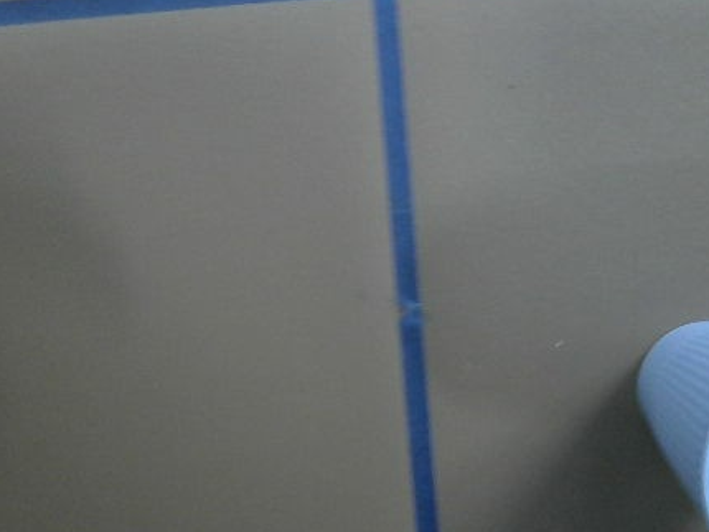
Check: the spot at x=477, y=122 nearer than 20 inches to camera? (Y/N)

Y

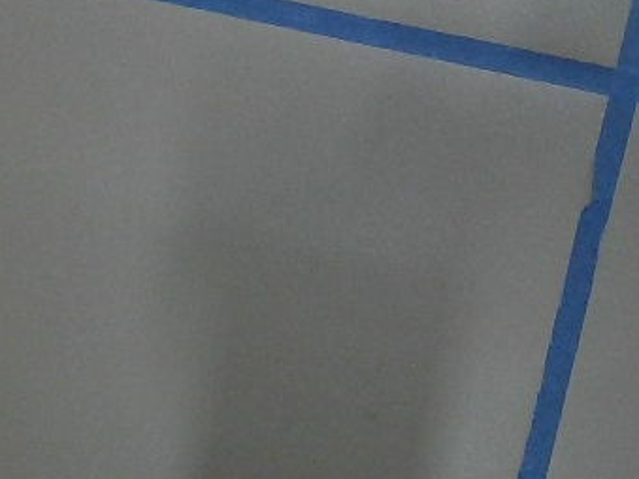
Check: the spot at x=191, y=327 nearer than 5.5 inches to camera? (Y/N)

N

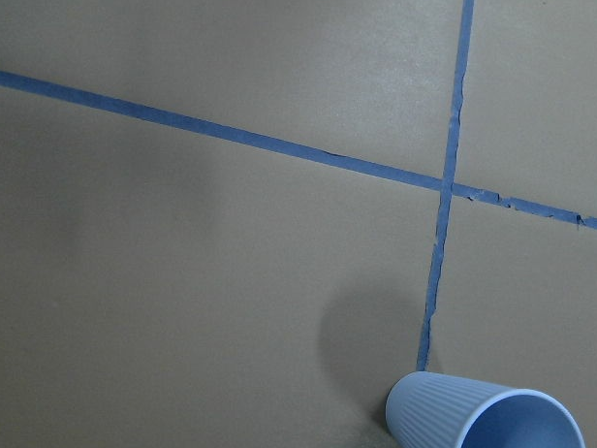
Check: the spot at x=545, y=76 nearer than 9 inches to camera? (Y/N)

N

